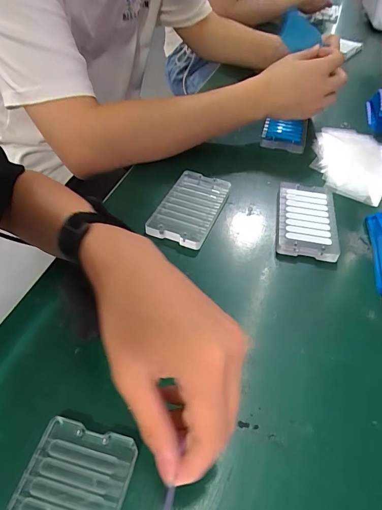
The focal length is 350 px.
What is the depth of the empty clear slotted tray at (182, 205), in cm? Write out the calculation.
Endpoints: (205, 176), (170, 240)
Actual size ≈ 8.9 cm
Apparent size = √((205 − 170)² + (240 − 176)²) = 73 px
Distance = focal length × actual size ÷ apparent size = 350 × 8.9 ÷ 73 = 42.7 cm
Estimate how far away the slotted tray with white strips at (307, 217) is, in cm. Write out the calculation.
Endpoints: (308, 186), (309, 257)
Actual size ≈ 8.7 cm
Apparent size = √((309 − 308)² + (257 − 186)²) = 71 px
Distance = focal length × actual size ÷ apparent size = 350 × 8.7 ÷ 71 = 42.9 cm
